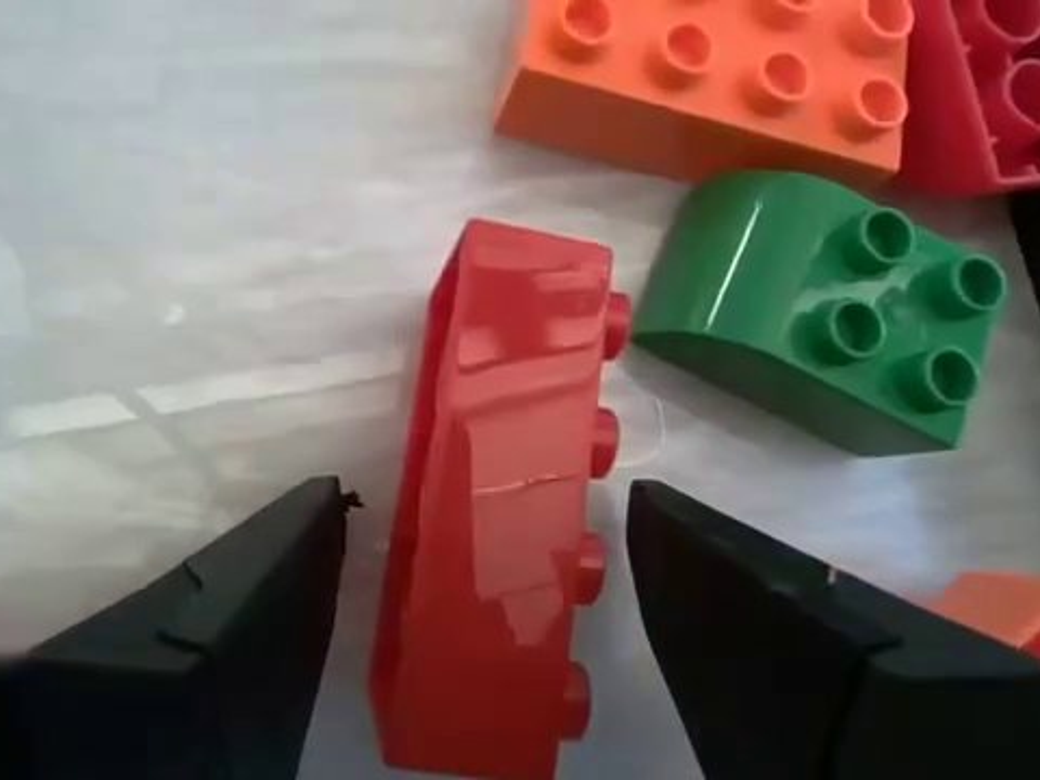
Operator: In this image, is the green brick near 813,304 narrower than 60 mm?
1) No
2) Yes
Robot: 2) Yes
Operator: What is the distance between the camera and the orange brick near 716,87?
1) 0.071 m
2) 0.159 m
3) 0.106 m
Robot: 3) 0.106 m
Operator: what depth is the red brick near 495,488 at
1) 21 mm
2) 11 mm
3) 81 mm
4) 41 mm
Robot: 3) 81 mm
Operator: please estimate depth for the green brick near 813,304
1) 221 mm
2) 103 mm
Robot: 2) 103 mm
